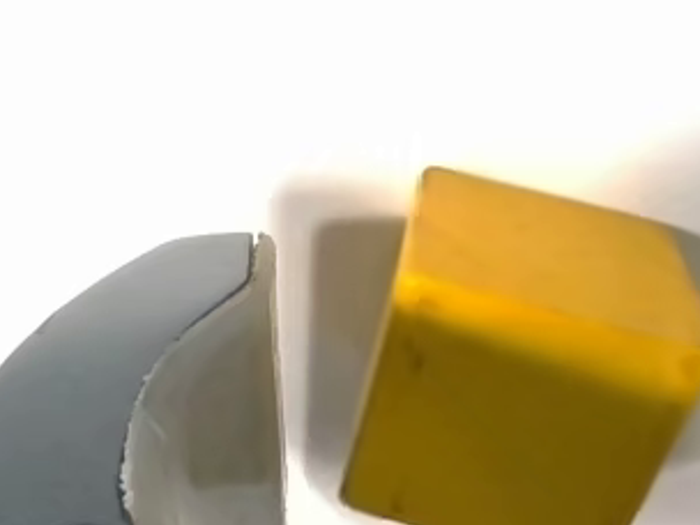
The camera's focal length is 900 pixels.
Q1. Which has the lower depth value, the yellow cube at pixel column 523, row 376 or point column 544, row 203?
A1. The yellow cube at pixel column 523, row 376 is in front.

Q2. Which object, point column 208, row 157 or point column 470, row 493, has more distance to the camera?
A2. Point column 208, row 157 is more distant.

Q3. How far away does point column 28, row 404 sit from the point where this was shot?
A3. 0.086 m or so.

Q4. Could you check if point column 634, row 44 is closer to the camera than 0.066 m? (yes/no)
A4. No

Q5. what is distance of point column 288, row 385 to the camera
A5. About 0.172 m from the camera.

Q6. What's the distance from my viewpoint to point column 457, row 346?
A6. Depth: 0.114 m.

